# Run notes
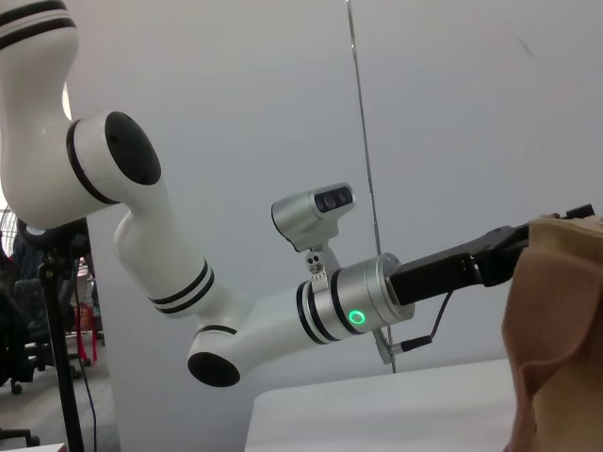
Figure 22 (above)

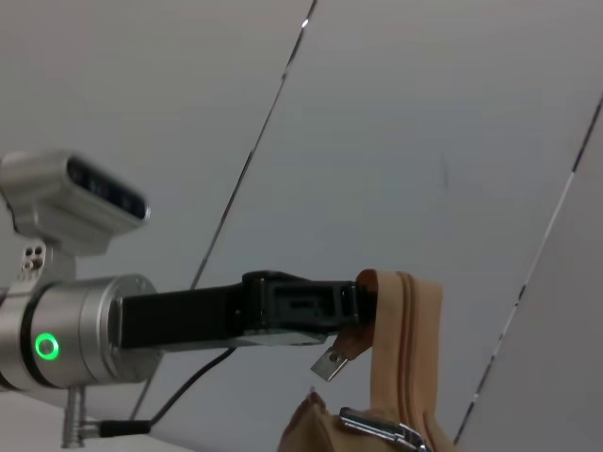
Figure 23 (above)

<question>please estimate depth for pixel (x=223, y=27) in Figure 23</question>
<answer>About 0.663 m.</answer>
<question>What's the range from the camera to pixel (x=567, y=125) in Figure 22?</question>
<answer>About 0.790 m.</answer>
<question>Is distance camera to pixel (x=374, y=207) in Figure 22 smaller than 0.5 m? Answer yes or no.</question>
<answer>No.</answer>
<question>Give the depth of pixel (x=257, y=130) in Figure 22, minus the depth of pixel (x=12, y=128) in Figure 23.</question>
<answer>0.165 m.</answer>
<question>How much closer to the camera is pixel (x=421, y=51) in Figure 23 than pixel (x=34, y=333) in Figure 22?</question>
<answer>1.878 m.</answer>
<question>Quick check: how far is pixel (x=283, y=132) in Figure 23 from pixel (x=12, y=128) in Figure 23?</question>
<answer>About 0.297 m.</answer>
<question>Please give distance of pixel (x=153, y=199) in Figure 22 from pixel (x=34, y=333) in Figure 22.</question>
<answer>About 2.451 m.</answer>
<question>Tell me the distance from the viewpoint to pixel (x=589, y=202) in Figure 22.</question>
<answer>About 0.792 m.</answer>
